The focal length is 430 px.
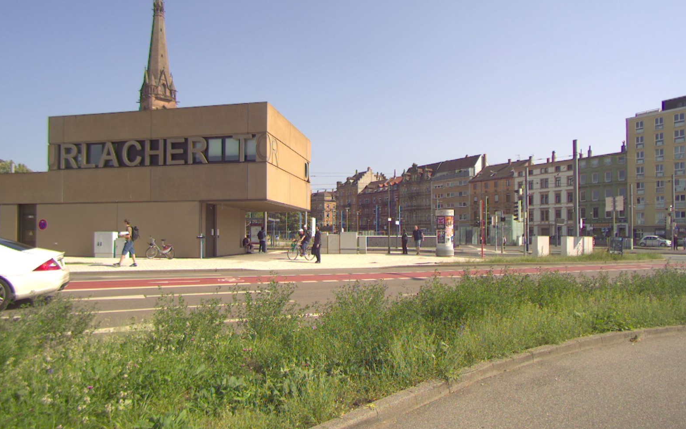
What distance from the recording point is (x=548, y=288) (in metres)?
7.75

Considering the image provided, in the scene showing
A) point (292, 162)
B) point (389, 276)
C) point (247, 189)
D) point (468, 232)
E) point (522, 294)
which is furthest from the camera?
point (468, 232)

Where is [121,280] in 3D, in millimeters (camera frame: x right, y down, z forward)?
(-6003, 1719, 11335)

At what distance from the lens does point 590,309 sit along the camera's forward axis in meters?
6.47

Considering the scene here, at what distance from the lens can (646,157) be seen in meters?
82.1

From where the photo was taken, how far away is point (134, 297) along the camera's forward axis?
8893 mm

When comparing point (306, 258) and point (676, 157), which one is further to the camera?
point (676, 157)

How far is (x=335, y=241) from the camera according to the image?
29.2 meters

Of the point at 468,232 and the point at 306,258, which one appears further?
the point at 468,232

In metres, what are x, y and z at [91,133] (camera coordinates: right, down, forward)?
(-13.68, -4.23, 22.78)

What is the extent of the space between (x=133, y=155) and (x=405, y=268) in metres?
15.3

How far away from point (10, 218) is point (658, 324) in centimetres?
2889

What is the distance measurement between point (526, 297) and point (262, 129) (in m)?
16.5

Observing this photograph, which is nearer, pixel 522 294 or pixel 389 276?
pixel 522 294

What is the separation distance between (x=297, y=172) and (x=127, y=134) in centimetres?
1003

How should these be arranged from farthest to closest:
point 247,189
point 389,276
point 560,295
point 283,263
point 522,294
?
point 247,189
point 283,263
point 389,276
point 560,295
point 522,294

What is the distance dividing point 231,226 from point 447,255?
12743mm

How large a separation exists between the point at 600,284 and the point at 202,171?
59.9 ft

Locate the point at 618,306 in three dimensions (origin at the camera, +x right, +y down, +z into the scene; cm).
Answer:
(413, 133, 674)

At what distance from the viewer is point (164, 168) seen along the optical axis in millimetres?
21983

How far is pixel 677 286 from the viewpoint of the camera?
7782 millimetres

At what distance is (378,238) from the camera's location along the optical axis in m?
53.9

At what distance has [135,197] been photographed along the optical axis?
22.2m
